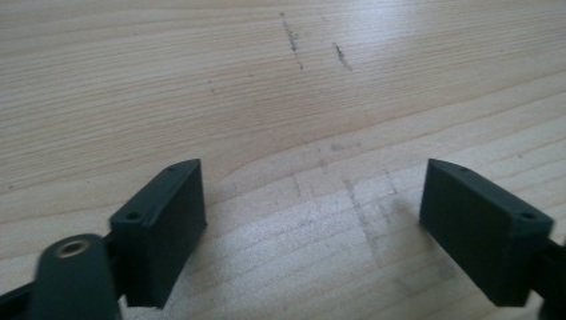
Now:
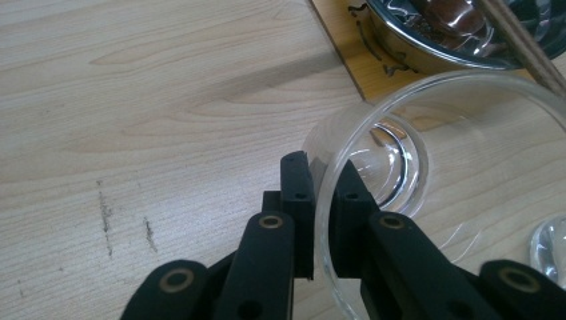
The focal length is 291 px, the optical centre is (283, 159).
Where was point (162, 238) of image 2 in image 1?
[355, 59]
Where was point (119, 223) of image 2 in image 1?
[307, 45]
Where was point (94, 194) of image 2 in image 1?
[277, 22]
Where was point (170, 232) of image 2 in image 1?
[363, 56]
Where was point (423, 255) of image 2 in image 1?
on the gripper
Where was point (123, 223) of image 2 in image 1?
[311, 45]
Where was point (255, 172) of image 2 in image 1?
[443, 18]
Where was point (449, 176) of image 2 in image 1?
out of view
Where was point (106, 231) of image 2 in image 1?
[294, 50]
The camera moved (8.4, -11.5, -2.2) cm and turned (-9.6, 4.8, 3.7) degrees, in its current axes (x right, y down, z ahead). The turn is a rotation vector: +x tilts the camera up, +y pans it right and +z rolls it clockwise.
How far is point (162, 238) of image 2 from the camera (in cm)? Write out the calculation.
In image 1: (355, 59)
Lens distortion: small
With the camera's turn undone = (355, 59) rotated by (9.6, -4.8, -3.7) degrees = (325, -1)
Parallax in y = -1 - 238 = -239 px
Pixels from centre = -1 - 159 = -160 px
Depth = (focal length × move down - pixels from centre × move ahead) / parallax = (291 × (-11.5) - (-160) × (-2.2)) / (-239) = (-3346.5 - 352) / (-239) = -3698.5 / (-239) = 15.5 cm
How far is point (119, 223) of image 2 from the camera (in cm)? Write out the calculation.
In image 1: (307, 45)
Lens distortion: small
With the camera's turn undone = (307, 45) rotated by (9.6, -4.8, -3.7) degrees = (274, -16)
Parallax in y = -16 - 223 = -239 px
Pixels from centre = -16 - 159 = -175 px
Depth = (focal length × move down - pixels from centre × move ahead) / parallax = (291 × (-11.5) - (-175) × (-2.2)) / (-239) = (-3346.5 - 385) / (-239) = -3731.5 / (-239) = 15.6 cm
